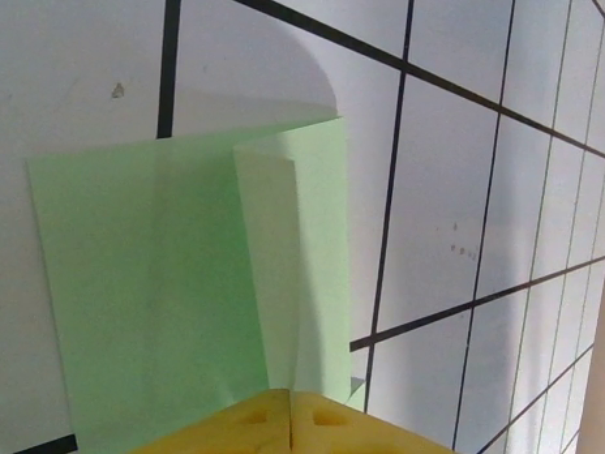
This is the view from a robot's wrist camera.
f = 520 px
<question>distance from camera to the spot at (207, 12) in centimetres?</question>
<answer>about 11.5 cm</answer>
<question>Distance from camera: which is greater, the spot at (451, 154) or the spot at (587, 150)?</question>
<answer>the spot at (587, 150)</answer>
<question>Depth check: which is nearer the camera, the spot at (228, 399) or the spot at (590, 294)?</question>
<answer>the spot at (228, 399)</answer>
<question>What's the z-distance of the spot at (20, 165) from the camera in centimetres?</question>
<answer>about 8.8 cm</answer>
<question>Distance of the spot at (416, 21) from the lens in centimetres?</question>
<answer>about 18.7 cm</answer>
